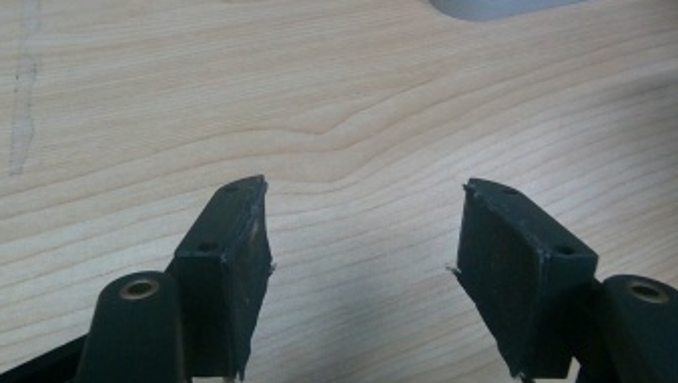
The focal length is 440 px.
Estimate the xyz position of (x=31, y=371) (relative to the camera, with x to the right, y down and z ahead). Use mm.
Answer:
(-45, 26, 61)

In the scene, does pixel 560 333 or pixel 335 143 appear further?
pixel 335 143

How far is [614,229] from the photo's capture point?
15.5 centimetres

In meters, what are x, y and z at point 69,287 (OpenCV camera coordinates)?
(-0.089, 0.032, 0.140)

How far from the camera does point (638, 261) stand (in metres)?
0.148

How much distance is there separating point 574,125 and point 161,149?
0.171 m

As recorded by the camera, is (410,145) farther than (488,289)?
Yes

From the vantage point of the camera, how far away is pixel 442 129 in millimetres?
182

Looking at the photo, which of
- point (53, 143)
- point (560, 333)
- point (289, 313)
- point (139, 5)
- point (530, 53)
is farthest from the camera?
point (139, 5)

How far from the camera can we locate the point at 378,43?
0.215 m

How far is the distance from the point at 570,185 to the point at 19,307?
0.197 metres

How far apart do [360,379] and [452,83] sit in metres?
0.135

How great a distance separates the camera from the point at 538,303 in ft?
0.251

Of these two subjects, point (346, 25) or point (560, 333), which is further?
point (346, 25)

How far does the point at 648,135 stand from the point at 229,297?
186 millimetres

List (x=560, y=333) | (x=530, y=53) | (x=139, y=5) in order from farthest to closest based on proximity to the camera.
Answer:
(x=139, y=5) > (x=530, y=53) > (x=560, y=333)

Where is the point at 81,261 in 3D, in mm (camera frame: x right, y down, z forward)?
(-88, 24, 145)

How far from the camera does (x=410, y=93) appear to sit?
0.195 metres

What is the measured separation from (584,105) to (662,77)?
4.5cm

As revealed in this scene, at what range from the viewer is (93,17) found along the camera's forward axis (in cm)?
22.7

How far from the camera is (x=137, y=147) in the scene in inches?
6.89

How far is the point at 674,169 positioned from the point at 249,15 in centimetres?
20.4

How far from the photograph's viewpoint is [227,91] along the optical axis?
195 mm
